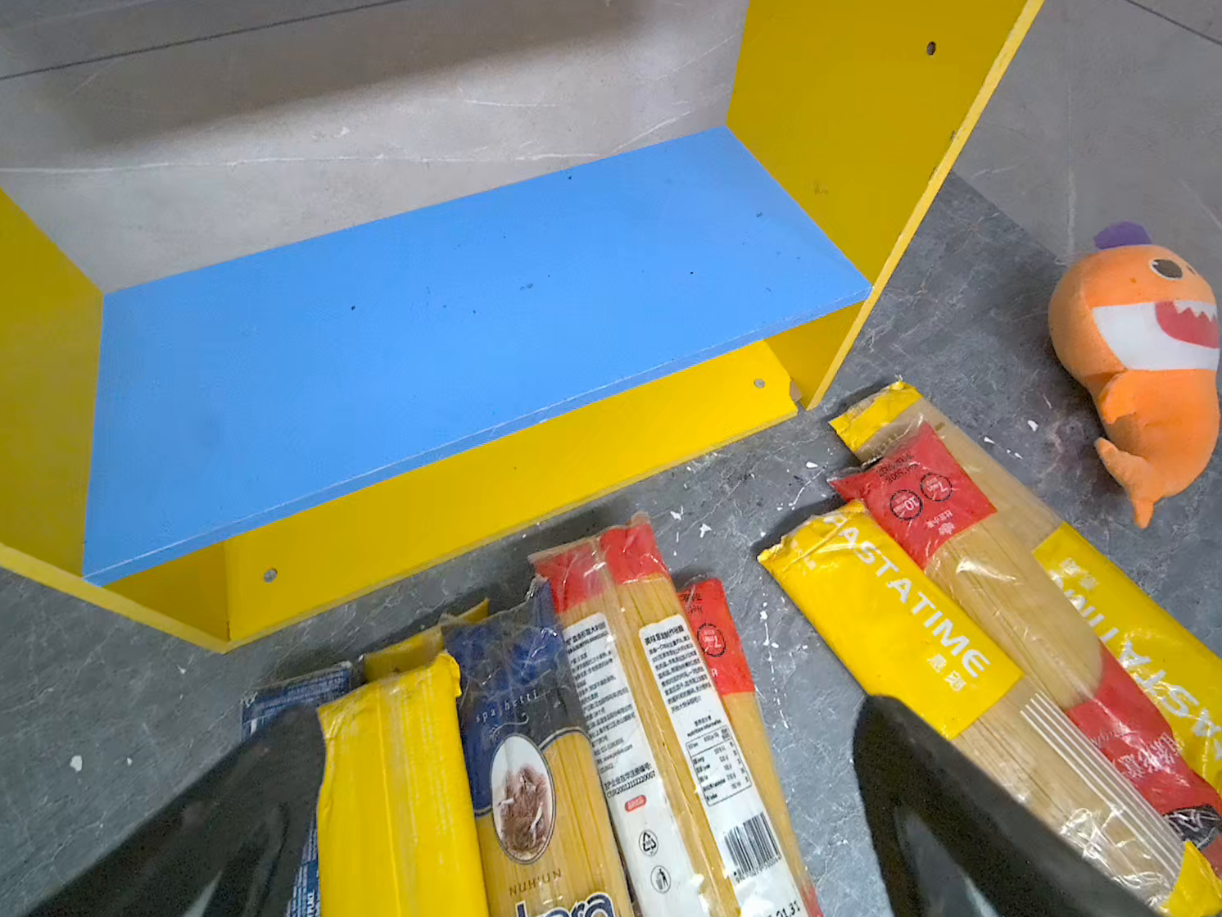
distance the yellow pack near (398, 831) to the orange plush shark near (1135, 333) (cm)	62.1
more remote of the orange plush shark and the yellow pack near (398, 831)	orange plush shark
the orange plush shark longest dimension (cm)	20.3
